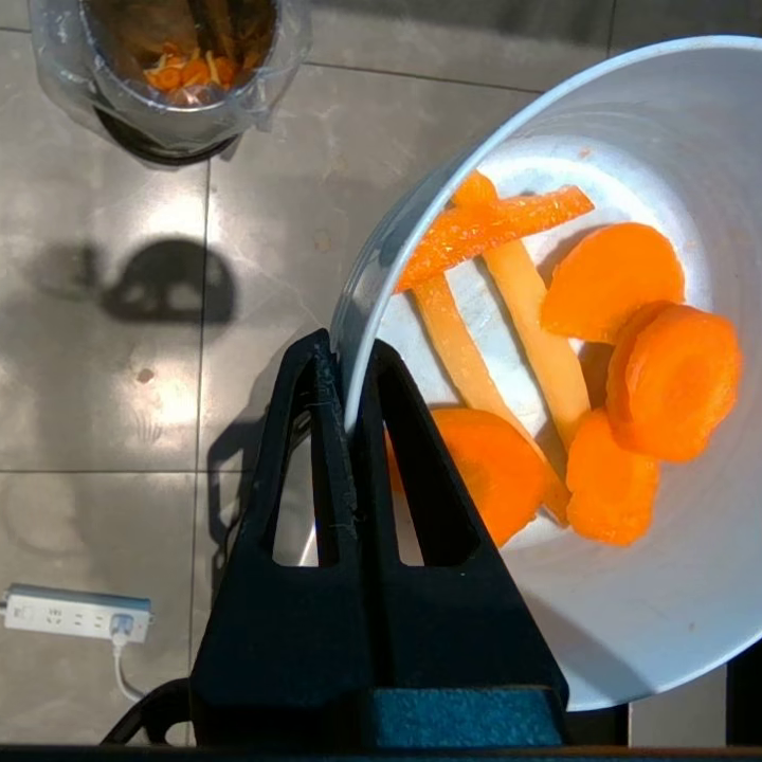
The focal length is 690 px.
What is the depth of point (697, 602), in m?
0.14
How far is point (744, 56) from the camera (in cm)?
9.7
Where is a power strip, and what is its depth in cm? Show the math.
Position in the image: (48, 610)
Endpoints: (7, 605), (150, 622)
Size in pixels = √((150 − 7)² + (622 − 605)²) = 144 px
True size ≈ 21.0 cm
Distance = focal length × true size / size in pixels = 690 × 21.0 / 144 = 100.6 cm
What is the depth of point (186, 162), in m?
0.94
